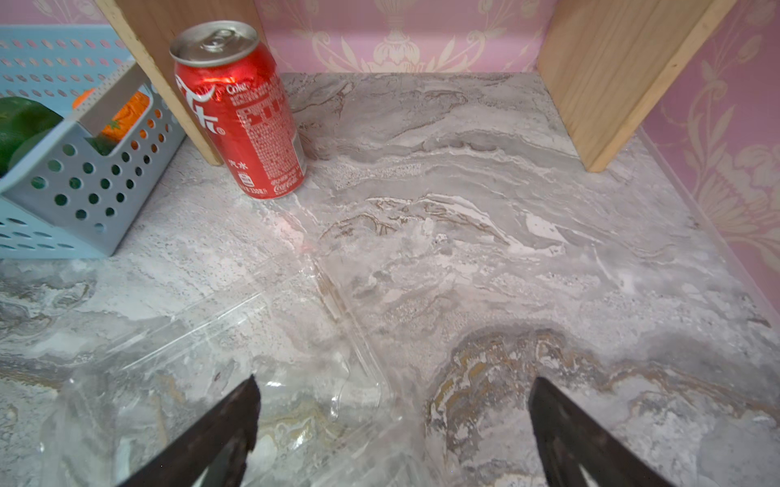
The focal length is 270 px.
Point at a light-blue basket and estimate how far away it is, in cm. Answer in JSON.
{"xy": [74, 195], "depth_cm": 19.3}
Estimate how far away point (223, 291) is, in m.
0.209
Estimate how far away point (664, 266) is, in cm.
21.7
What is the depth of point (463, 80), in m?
0.369
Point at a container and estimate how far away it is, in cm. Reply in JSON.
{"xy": [228, 82], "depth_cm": 17.7}
